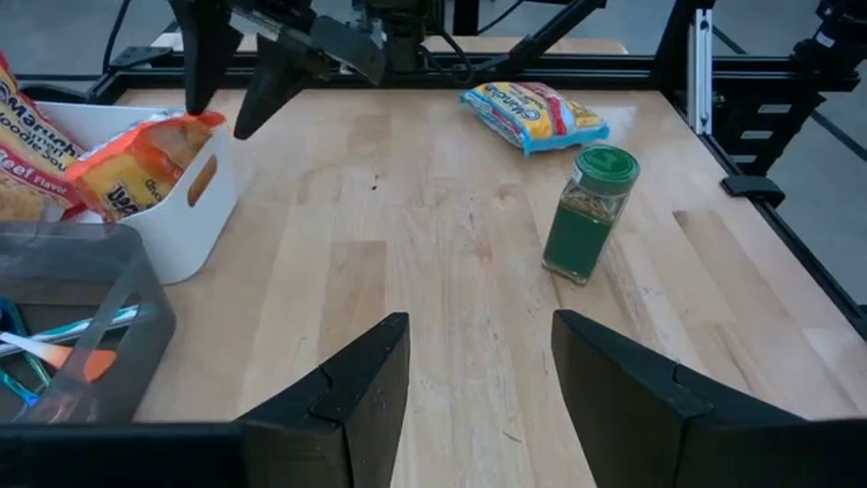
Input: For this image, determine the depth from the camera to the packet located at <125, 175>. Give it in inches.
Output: It's 11.2 inches away.
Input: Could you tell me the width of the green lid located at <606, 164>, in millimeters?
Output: 43 millimeters or so.
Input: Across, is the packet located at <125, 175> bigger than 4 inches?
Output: nope
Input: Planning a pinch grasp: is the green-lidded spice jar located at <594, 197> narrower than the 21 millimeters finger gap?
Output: nope
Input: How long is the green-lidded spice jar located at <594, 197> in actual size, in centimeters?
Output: 10.7 centimeters, roughly.
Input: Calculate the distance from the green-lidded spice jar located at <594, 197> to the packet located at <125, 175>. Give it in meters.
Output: Approximately 0.315 meters.
